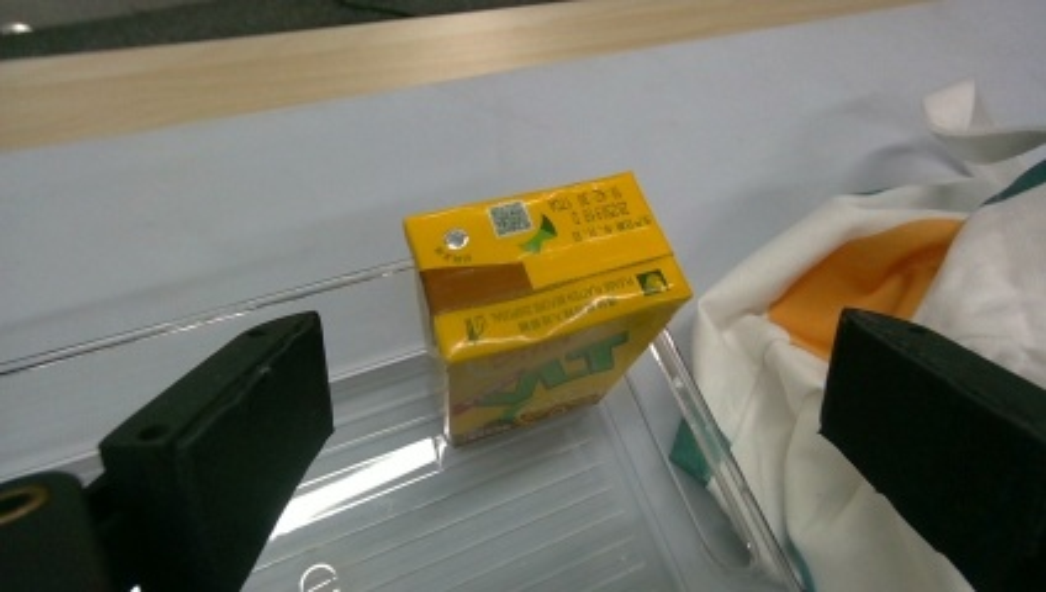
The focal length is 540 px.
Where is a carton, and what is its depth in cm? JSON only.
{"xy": [543, 302], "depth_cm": 13.2}
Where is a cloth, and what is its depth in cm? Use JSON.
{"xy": [864, 270], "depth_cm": 24.4}
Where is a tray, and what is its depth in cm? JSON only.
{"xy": [516, 519], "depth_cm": 21.4}
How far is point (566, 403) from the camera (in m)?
0.21
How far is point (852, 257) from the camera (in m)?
0.24
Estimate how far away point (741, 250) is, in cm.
28.8
